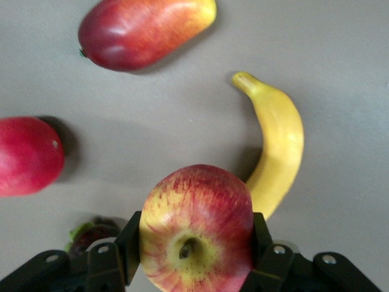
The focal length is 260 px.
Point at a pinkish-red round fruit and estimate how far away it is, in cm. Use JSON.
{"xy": [25, 155], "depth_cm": 21.7}
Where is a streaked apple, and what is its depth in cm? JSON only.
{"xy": [195, 205], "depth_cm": 12.8}
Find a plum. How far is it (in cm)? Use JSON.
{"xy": [93, 232], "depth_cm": 26.1}
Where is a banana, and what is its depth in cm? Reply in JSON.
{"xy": [279, 145], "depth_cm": 24.0}
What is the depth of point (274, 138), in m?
0.242
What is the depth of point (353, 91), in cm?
27.0
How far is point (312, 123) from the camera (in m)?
0.276
